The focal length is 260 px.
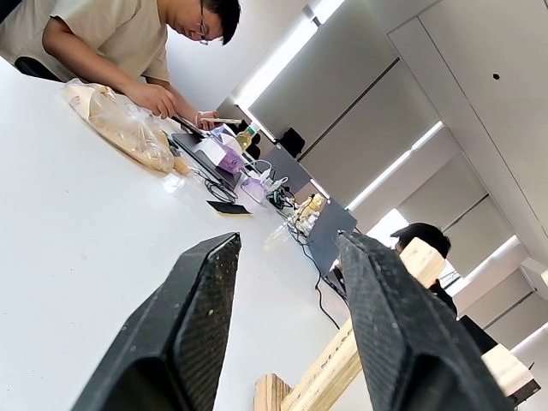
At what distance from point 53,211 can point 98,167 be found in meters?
0.143

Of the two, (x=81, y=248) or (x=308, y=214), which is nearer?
(x=81, y=248)

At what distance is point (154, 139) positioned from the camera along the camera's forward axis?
51.2cm

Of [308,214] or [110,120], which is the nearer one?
[110,120]

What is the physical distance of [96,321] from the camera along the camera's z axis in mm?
212

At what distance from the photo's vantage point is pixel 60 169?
0.312 meters

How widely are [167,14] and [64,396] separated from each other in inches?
43.16

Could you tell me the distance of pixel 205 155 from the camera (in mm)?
848

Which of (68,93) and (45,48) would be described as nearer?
(68,93)

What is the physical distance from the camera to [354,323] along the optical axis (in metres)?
0.083

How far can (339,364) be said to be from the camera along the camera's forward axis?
22.3 centimetres

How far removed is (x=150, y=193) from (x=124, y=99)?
0.272 m

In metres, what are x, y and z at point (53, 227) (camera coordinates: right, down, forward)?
(-0.217, 0.005, 0.246)

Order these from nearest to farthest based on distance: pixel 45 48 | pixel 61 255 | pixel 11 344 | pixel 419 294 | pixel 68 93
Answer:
pixel 419 294, pixel 11 344, pixel 61 255, pixel 68 93, pixel 45 48

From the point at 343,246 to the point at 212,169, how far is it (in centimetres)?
76.6

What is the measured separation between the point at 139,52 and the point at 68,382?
102.8 centimetres

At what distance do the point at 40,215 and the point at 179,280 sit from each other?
270 mm

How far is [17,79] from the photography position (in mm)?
380

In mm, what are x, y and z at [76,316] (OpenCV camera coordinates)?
(-161, 73, 203)

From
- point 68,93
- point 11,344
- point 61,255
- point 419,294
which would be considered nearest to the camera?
point 419,294

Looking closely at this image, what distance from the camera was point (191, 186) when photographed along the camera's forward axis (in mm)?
605

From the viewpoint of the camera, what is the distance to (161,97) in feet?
2.543

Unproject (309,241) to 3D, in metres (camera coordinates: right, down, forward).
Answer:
(0.113, 0.079, 1.097)
